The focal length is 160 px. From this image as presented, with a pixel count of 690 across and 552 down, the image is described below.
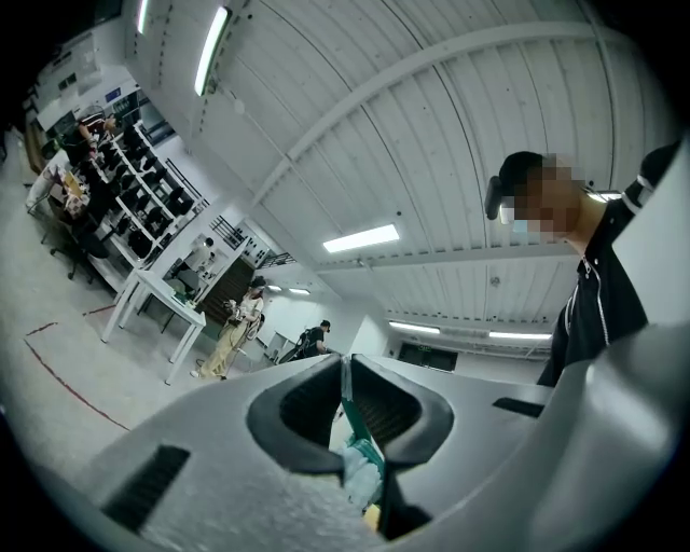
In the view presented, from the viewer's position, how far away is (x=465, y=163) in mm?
1171

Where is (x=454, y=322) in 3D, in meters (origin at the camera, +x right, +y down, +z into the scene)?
(2.537, 1.109, 3.305)

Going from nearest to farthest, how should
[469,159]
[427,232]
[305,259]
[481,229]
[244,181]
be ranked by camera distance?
[469,159], [481,229], [427,232], [244,181], [305,259]

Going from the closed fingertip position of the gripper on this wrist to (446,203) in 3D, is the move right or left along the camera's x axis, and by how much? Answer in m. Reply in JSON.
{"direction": "right", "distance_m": 1.150}

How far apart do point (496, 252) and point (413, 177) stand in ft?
4.579

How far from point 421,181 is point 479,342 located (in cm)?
418.6

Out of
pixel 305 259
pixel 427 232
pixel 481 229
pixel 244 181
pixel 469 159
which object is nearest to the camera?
pixel 469 159

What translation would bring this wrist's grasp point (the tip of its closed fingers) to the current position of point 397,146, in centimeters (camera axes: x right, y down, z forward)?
(52.0, -136.2, 124.8)

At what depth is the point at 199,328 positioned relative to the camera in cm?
125.1

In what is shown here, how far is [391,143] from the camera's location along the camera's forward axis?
4.472 feet

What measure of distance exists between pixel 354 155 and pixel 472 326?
3944mm

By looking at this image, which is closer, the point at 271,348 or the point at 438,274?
the point at 438,274

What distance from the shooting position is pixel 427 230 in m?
2.013

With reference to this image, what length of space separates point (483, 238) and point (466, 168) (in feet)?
3.049

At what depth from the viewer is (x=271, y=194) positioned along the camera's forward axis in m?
2.769

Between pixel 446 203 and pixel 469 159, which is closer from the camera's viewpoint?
pixel 469 159

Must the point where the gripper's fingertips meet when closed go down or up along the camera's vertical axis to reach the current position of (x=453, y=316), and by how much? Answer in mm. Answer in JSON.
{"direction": "down", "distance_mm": 900}

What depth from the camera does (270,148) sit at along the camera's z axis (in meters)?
1.938

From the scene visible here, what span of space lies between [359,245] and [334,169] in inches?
41.28

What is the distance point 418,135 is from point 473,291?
2.564 m

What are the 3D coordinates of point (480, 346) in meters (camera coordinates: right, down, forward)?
(3.826, 2.026, 3.629)

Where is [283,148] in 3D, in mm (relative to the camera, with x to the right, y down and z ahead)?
(-870, -1786, 1872)

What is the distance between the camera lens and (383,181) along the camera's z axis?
1758 millimetres

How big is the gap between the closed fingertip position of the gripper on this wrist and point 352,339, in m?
3.912

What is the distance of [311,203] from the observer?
2.549m

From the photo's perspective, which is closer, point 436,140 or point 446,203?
point 436,140

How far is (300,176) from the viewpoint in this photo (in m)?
2.115
